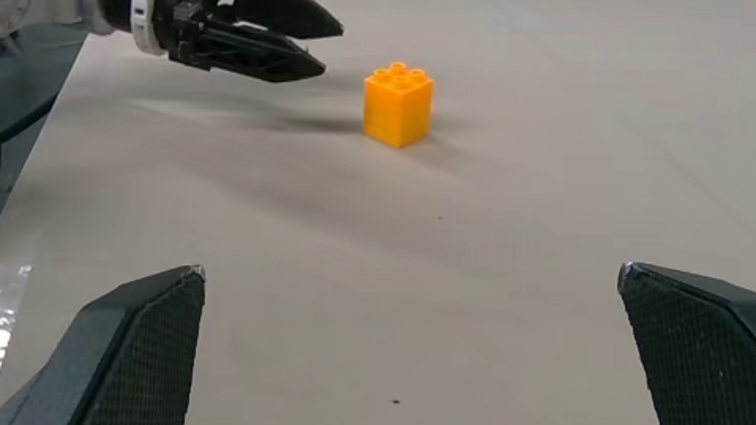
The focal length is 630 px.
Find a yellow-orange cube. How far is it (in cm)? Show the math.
Position in the image: (396, 105)
Edge pixels: (394, 147), (401, 62)
Apparent size = √((401 − 394)² + (147 − 62)²) = 85 px
True size ≈ 5.1 cm
Distance = focal length × true size ÷ apparent size = 630 × 5.1 ÷ 85 = 37.8 cm
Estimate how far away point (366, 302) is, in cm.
27.0
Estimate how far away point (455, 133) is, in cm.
40.5
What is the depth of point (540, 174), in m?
0.367
